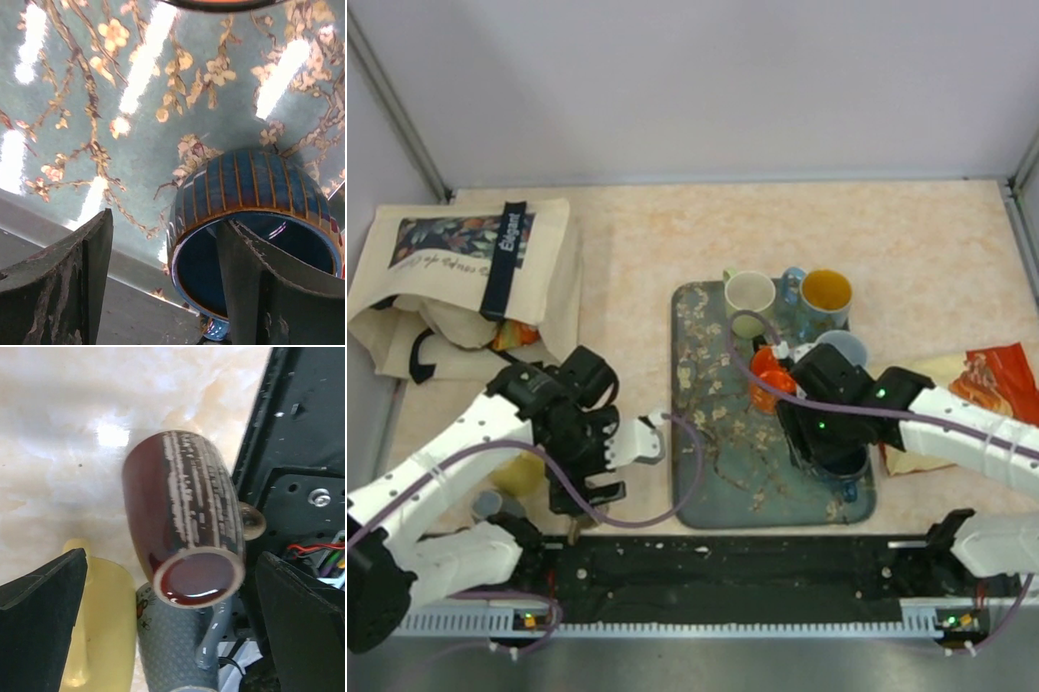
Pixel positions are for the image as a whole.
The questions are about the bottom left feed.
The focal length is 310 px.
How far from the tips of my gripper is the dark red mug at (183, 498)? ~30 mm
